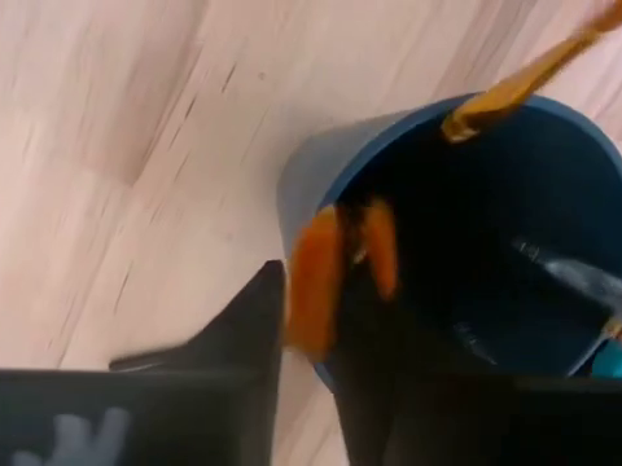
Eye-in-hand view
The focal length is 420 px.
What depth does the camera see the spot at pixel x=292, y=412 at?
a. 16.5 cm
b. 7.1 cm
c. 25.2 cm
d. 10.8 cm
c. 25.2 cm
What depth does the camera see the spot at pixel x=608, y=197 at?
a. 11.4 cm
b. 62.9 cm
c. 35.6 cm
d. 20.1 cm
a. 11.4 cm
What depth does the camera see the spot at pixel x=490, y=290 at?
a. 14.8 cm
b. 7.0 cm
a. 14.8 cm
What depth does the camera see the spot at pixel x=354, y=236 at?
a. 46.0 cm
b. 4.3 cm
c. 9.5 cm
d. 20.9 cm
c. 9.5 cm
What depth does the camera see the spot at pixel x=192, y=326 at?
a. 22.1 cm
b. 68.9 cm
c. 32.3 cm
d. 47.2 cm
a. 22.1 cm
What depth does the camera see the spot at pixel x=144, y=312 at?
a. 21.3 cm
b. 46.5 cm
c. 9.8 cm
a. 21.3 cm
